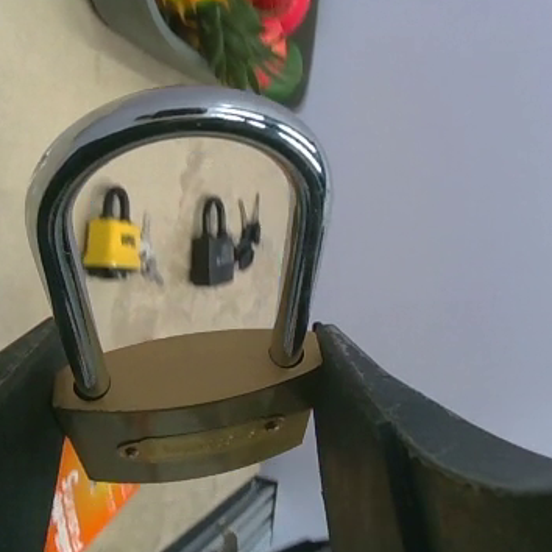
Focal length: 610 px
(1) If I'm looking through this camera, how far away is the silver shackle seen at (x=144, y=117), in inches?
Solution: Approximately 3.0 in
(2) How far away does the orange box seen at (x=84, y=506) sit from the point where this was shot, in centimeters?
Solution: Approximately 44.4 cm
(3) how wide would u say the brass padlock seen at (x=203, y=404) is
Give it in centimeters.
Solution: Approximately 4.4 cm
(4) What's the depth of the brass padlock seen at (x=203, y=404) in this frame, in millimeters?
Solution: Approximately 114 mm
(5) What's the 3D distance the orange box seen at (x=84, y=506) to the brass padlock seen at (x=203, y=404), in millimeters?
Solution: Approximately 383 mm
